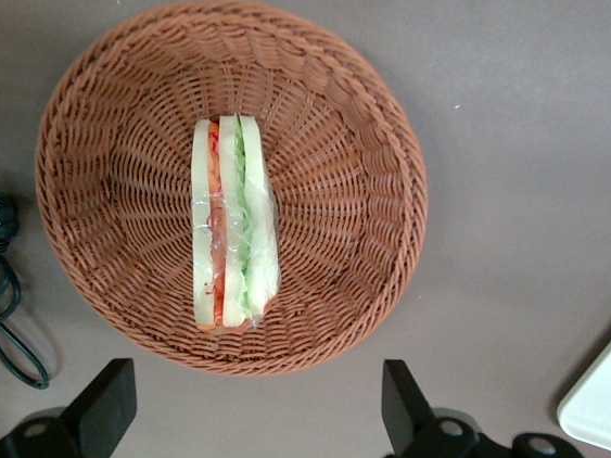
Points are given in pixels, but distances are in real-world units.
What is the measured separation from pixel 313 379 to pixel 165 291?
0.576 feet

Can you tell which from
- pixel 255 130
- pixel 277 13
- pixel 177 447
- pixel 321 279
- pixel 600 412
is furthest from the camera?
pixel 177 447

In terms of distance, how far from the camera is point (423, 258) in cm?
37.3

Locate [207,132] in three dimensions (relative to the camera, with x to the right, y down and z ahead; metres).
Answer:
(-0.070, -0.068, 0.298)

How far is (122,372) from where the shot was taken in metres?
0.133

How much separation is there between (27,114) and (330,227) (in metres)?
0.271

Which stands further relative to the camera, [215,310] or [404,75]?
[404,75]

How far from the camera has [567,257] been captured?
1.197 feet

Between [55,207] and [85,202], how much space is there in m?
0.025

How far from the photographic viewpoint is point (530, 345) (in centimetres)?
40.2

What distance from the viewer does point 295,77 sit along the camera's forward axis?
0.306 m

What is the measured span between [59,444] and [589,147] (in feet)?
1.244

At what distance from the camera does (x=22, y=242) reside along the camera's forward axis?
39.2 centimetres

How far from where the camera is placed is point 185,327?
0.377 meters

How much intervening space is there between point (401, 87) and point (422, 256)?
0.145 metres

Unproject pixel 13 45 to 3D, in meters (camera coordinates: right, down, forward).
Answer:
(-0.230, -0.145, 0.324)

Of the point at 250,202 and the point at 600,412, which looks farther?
the point at 600,412

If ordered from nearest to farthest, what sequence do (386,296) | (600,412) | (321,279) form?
(386,296), (321,279), (600,412)

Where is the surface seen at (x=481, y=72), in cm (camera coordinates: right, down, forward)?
(12.9, -11.6, 31.3)

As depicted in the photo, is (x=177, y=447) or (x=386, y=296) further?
(x=177, y=447)

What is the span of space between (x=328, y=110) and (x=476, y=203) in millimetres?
146

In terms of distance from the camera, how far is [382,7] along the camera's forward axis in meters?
0.300

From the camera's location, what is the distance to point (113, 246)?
1.188 ft
